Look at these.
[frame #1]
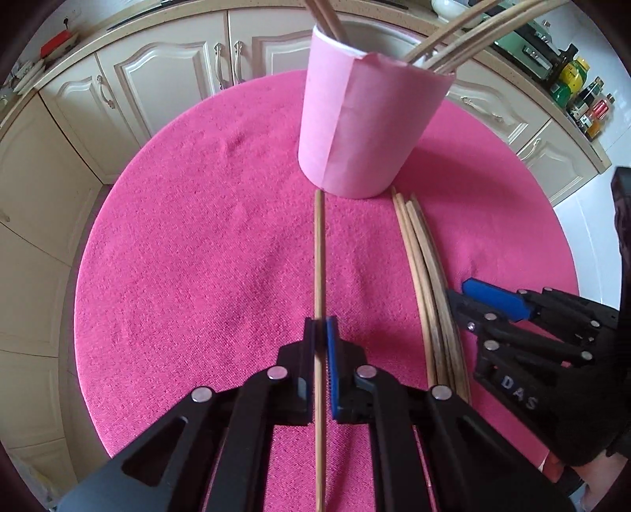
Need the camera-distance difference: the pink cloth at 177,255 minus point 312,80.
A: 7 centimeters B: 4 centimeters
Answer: B
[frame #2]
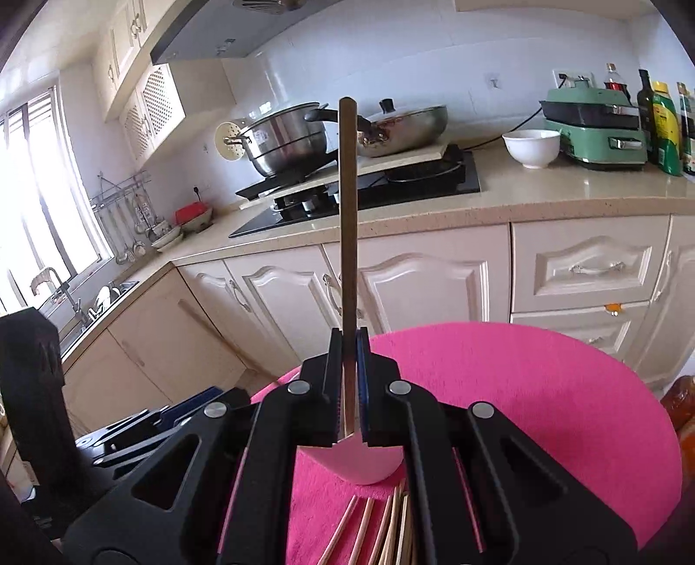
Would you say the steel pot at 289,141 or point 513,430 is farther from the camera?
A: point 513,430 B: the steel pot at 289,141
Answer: B
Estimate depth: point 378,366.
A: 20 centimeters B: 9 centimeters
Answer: B
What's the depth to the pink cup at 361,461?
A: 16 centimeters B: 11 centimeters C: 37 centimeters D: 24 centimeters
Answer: A
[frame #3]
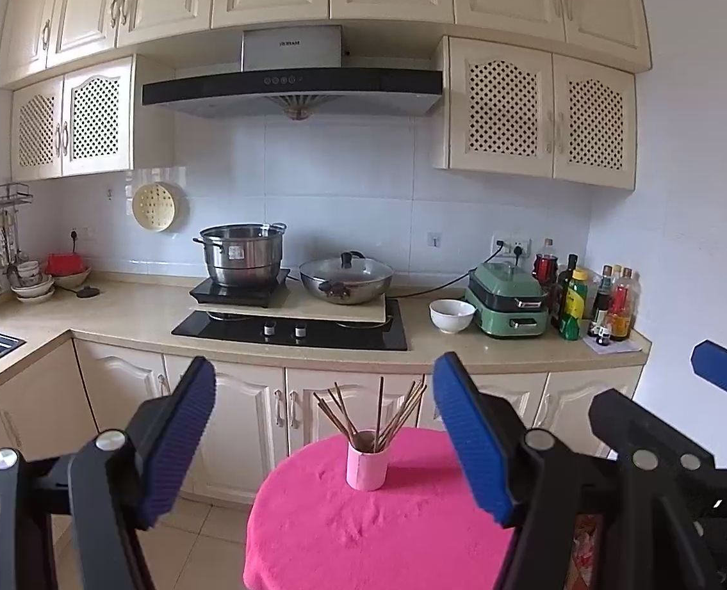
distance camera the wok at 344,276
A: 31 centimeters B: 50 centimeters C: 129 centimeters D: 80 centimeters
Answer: C
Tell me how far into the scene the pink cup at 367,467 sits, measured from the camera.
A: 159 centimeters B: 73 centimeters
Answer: B
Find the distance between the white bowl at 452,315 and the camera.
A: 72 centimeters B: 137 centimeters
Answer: B
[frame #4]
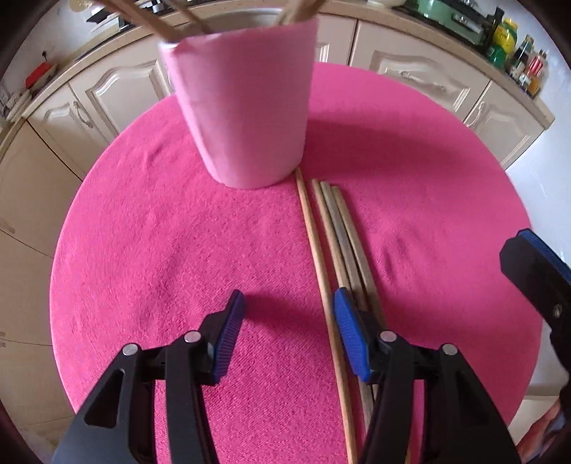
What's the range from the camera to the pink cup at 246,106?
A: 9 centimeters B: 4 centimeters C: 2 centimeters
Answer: A
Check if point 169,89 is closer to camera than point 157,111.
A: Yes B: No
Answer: B
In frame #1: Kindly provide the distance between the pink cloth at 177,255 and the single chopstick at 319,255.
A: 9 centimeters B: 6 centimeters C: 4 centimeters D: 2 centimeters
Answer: A
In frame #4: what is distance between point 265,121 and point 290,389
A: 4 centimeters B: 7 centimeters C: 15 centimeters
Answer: C
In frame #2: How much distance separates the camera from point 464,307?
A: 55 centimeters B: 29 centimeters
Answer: A
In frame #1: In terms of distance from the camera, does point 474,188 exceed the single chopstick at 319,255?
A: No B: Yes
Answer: B
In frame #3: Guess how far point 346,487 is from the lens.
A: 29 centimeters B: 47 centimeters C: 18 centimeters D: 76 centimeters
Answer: D
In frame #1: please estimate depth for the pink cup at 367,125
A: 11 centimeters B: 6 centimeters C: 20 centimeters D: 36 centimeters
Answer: A
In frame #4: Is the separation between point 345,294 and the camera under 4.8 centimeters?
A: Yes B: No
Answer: B
